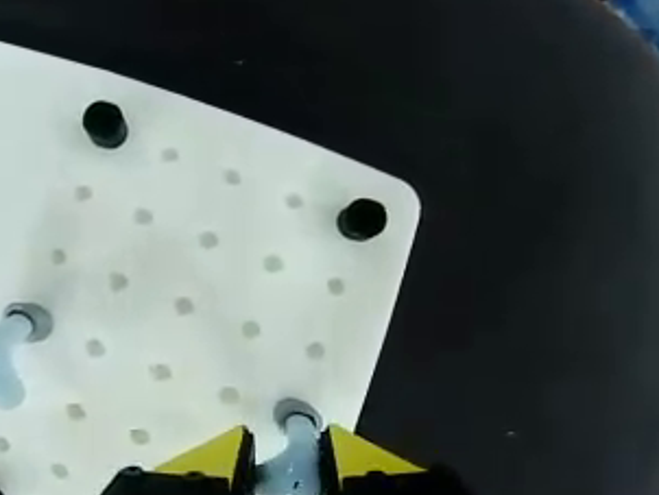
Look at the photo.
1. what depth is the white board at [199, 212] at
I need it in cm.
roughly 12.8 cm
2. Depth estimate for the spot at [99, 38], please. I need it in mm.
roughly 134 mm
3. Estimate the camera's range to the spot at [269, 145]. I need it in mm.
roughly 137 mm
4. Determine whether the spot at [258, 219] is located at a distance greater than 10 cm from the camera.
yes
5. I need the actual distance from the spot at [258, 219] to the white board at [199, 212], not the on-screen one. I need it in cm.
roughly 1.7 cm
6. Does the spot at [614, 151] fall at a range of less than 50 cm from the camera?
yes
